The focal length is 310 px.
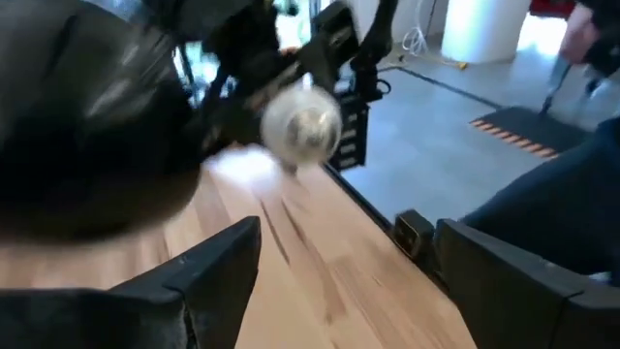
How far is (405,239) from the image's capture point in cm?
39.7

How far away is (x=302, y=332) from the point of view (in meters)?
0.334

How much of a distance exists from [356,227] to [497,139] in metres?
1.860

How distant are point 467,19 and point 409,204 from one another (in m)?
2.241

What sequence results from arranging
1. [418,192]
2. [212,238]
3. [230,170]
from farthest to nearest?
[418,192] > [230,170] > [212,238]

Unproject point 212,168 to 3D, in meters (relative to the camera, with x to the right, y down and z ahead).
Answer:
(-0.191, -0.019, 0.598)

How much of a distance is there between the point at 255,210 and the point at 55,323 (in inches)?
18.23

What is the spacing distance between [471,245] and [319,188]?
1.471 feet

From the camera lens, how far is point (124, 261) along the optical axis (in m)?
0.440

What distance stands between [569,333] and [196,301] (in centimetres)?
7.0

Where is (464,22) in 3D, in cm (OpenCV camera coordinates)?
(139.7, -142.8, 286.0)

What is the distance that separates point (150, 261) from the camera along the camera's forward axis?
0.435 m

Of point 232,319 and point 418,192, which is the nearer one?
point 232,319

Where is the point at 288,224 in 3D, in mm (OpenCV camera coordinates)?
(-36, 69, 467)

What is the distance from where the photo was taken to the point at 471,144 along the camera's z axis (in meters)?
1.905

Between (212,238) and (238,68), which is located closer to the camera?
(212,238)

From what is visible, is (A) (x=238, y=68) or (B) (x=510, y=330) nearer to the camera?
(B) (x=510, y=330)

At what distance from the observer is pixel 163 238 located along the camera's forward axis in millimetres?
466

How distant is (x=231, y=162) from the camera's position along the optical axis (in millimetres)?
607

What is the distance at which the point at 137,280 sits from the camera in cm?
6.3

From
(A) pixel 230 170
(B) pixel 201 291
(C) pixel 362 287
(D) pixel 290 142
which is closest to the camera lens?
(B) pixel 201 291

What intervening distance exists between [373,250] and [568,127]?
222.3 centimetres

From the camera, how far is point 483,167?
68.09 inches
